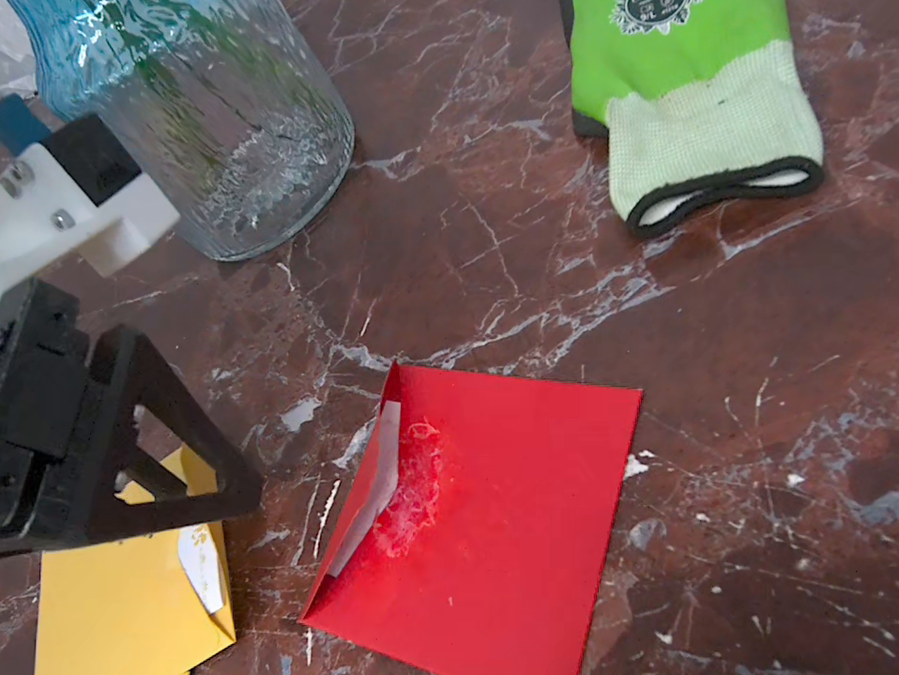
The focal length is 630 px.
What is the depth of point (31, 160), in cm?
21.8
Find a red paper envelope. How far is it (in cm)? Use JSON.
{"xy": [461, 565], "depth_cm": 23.1}
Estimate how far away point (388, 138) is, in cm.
37.1
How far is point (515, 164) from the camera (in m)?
0.32
